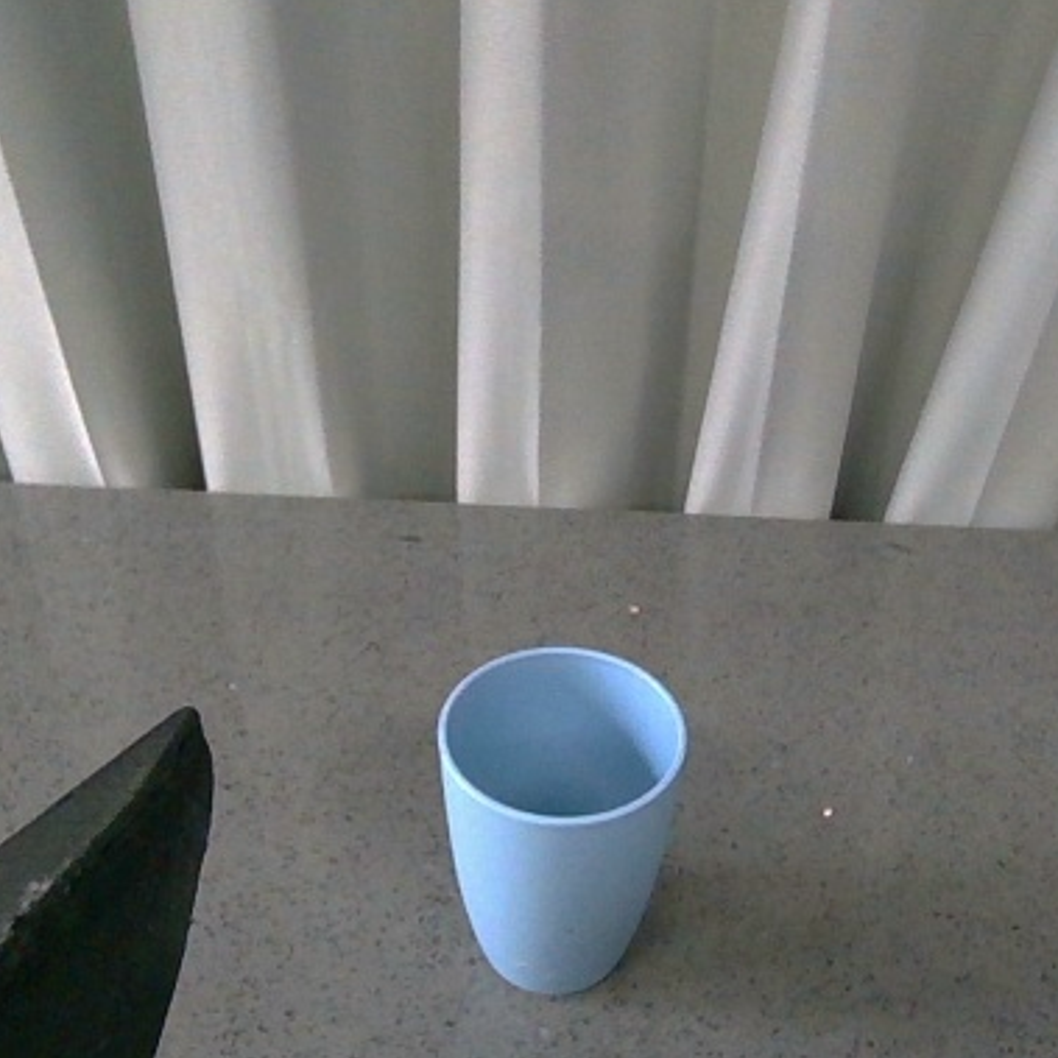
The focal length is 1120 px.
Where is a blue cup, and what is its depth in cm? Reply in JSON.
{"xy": [556, 738], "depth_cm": 39.4}
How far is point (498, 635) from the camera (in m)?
0.55
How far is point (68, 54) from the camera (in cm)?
54.4
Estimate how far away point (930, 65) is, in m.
0.53
